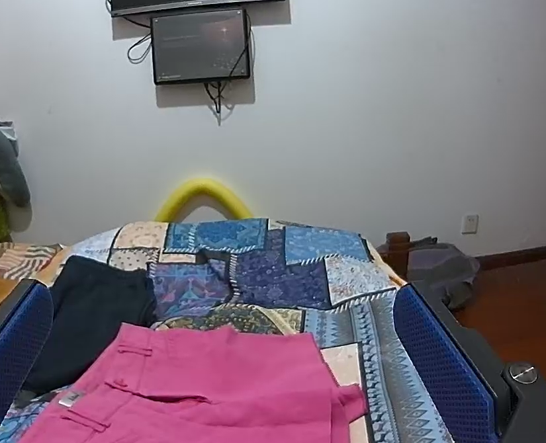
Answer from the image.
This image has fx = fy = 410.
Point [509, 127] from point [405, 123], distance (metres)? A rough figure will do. 0.6 m
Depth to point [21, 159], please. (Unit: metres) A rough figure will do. 1.7 m
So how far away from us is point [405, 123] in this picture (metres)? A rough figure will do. 1.7 m
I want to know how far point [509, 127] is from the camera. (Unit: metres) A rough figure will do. 1.7 m
